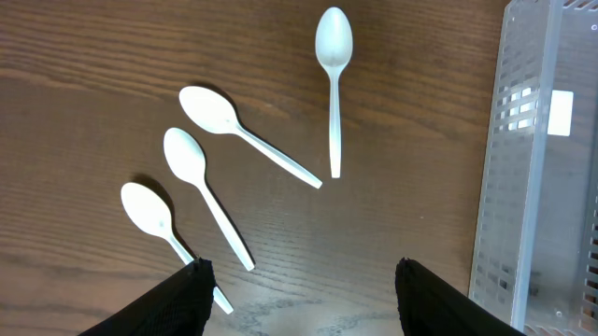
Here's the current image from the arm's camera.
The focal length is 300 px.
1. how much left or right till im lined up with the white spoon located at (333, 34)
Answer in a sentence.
Centering the tool tip on the white spoon located at (333, 34) calls for a sideways translation of 1.2 in to the right.
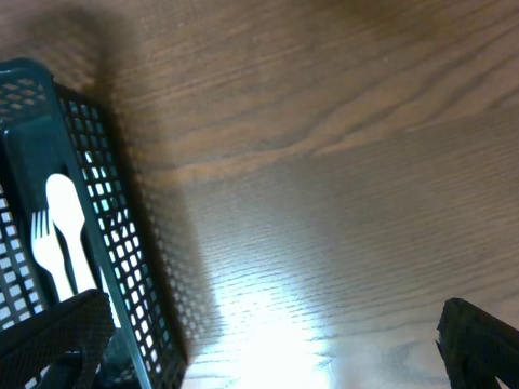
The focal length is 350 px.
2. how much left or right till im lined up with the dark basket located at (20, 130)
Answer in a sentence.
Centering the tool tip on the dark basket located at (20, 130) calls for a sideways translation of 8.9 in to the left.
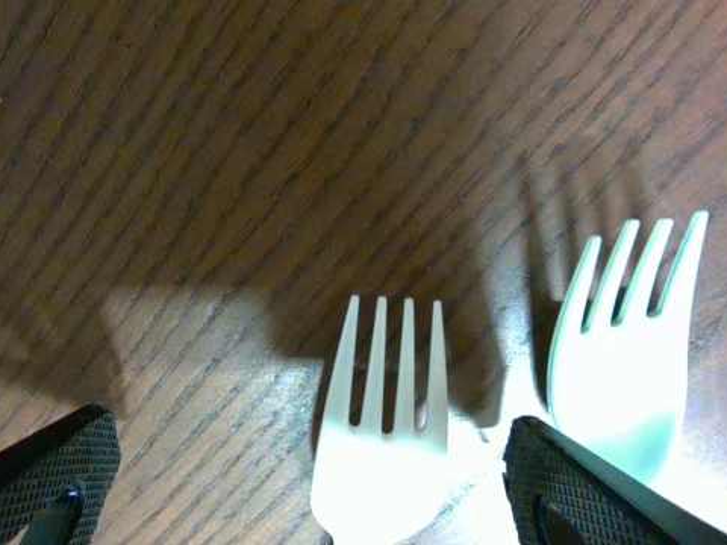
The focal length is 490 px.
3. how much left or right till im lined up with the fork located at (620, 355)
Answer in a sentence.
Centering the tool tip on the fork located at (620, 355) calls for a sideways translation of 2.3 in to the right.
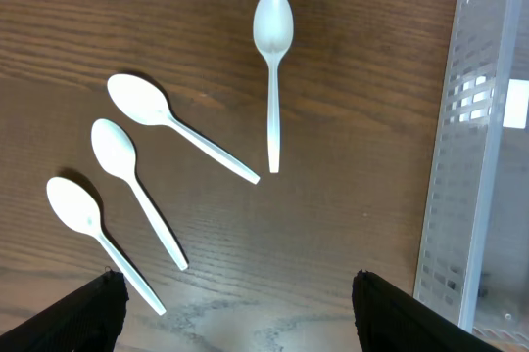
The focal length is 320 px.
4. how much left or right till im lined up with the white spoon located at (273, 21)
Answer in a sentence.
Centering the tool tip on the white spoon located at (273, 21) calls for a sideways translation of 1.4 in to the right.
